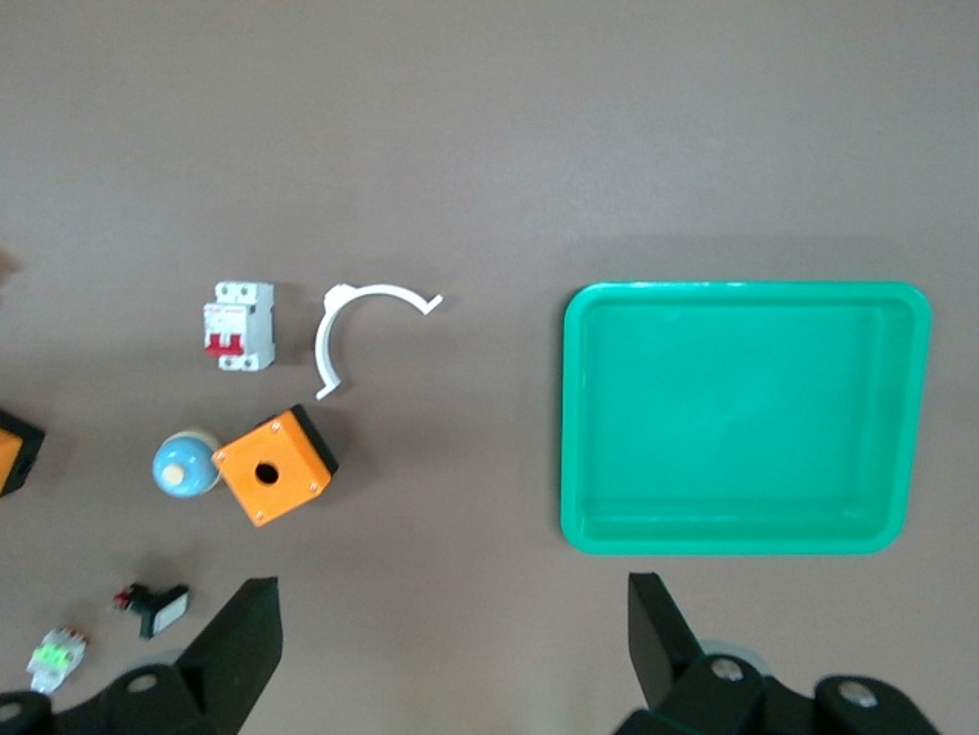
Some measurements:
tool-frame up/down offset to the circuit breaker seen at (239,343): Up 4 cm.
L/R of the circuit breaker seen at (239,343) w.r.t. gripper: Left.
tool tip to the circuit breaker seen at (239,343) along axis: 35 cm.
